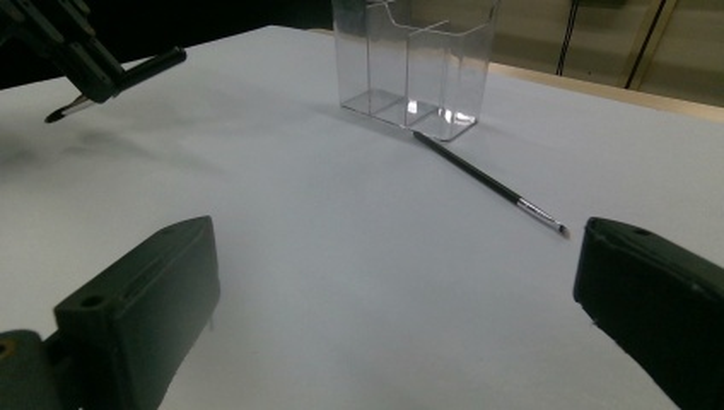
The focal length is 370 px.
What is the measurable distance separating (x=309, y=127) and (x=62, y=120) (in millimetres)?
255

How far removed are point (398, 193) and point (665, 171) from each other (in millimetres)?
192

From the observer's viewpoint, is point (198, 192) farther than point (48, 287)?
Yes

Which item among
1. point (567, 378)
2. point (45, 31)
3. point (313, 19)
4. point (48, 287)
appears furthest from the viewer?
point (313, 19)

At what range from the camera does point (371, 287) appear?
19.2 cm

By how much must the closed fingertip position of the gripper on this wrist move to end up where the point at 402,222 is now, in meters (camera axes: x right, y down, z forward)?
(0.017, 0.003, 0.119)

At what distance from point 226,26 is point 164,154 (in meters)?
0.757

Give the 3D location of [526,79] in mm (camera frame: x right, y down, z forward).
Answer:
(213, -161, 472)

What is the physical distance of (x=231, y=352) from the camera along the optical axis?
0.166 meters

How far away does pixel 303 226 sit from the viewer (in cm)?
23.2

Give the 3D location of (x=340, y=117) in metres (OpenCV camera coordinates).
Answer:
(-0.019, -0.084, 0.353)

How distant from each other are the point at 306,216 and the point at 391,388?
12.2 centimetres

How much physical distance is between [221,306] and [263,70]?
36.2cm

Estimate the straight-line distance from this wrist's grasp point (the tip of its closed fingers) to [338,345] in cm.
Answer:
8.0

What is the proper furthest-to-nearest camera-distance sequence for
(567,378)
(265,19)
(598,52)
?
(598,52) → (265,19) → (567,378)

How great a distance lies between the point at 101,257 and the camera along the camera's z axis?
21.5 centimetres

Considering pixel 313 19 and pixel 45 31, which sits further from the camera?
pixel 313 19

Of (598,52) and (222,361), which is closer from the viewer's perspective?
(222,361)

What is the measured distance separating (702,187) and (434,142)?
0.182 metres

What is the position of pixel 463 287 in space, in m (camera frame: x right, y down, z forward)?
(0.053, 0.042, 0.190)

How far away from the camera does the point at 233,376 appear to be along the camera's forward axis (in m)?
0.157

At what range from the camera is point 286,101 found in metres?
0.388

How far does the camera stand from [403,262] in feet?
0.675

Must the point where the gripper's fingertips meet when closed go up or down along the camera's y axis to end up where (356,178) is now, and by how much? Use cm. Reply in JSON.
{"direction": "up", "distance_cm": 2.8}

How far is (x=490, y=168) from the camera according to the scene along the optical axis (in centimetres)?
27.5

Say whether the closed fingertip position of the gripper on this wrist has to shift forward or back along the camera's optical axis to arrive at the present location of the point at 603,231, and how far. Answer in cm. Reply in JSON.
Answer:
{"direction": "back", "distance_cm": 3.5}

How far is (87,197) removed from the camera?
264mm
